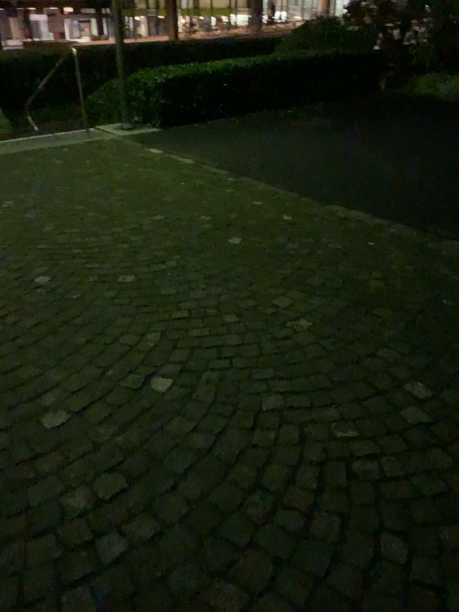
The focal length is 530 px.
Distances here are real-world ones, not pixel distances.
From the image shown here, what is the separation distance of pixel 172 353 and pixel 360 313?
941 mm

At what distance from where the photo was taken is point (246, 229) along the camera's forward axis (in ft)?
11.7

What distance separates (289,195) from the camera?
4228mm

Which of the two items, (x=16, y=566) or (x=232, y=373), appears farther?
(x=232, y=373)

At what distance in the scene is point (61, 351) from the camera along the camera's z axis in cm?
234

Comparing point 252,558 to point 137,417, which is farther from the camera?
point 137,417

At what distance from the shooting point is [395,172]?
4.72 m

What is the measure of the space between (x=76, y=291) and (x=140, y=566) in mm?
1715

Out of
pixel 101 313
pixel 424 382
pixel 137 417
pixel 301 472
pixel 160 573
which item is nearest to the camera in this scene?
pixel 160 573

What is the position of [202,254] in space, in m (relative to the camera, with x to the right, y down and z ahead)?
(-0.17, -0.32, 3.24)

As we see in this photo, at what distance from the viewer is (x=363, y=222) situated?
12.1 feet

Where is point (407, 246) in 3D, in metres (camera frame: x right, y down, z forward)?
(1.12, -0.37, 3.30)

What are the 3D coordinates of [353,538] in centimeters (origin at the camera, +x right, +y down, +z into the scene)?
(35, 65, 148)

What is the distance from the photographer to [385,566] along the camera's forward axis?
1409 millimetres

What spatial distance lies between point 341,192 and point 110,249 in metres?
1.98

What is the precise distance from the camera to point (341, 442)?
181 centimetres

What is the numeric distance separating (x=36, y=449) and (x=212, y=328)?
0.96m

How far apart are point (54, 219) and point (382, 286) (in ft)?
7.87

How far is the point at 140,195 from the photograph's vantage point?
434 centimetres

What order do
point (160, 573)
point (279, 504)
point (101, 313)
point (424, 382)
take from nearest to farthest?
point (160, 573)
point (279, 504)
point (424, 382)
point (101, 313)

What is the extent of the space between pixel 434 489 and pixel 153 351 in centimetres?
125

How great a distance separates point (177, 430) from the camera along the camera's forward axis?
73.9 inches

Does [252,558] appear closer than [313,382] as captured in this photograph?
Yes
